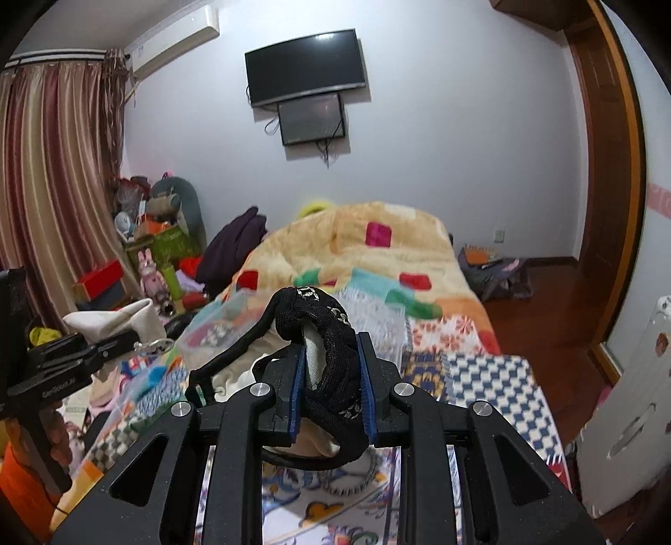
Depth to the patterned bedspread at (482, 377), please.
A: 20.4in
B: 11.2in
B
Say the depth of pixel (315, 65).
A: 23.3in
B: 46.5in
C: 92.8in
B
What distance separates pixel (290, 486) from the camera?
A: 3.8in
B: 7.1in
B
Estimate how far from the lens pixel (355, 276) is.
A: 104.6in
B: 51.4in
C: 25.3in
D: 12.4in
C
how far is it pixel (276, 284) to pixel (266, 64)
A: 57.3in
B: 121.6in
A
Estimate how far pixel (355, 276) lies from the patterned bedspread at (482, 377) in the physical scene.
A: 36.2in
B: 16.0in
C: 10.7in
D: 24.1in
B
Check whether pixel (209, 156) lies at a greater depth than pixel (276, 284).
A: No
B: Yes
B
